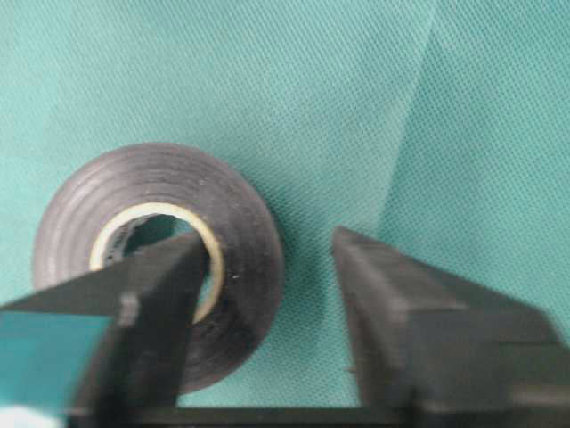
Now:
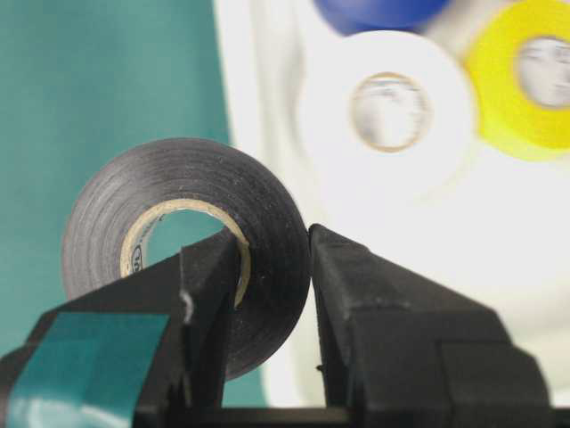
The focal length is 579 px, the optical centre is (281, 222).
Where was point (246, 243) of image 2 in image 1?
moved
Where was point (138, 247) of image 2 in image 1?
moved
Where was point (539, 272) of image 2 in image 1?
out of view
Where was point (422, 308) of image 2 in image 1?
on the gripper
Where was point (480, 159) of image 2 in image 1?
out of view
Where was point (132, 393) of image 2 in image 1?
on the gripper
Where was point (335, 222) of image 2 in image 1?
out of view
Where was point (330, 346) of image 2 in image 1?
on the gripper
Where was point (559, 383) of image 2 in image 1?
out of view
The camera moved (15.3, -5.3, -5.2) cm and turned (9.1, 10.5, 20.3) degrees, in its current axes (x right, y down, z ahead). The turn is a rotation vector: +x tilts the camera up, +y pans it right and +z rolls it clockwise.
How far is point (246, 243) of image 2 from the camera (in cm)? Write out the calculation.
Same point in image 1: it moved, so can't triangulate
Depth by eye ≈ 14.2 cm
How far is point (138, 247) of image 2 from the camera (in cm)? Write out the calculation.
Same point in image 1: it moved, so can't triangulate
Depth by eye ≈ 14.3 cm
